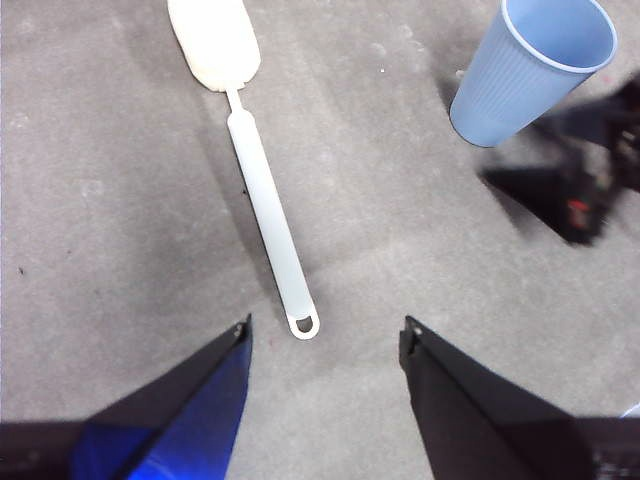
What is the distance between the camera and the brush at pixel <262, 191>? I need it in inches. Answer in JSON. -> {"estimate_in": 12}
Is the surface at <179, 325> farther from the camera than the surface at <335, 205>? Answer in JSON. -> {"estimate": false}
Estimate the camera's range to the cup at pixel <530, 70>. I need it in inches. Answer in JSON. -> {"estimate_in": 11}
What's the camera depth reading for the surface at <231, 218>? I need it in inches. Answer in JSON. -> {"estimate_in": 13}
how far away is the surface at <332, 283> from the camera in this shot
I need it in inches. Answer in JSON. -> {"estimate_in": 12}
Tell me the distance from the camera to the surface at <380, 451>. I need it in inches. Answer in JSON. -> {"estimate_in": 11}
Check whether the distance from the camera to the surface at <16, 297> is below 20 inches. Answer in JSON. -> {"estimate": true}
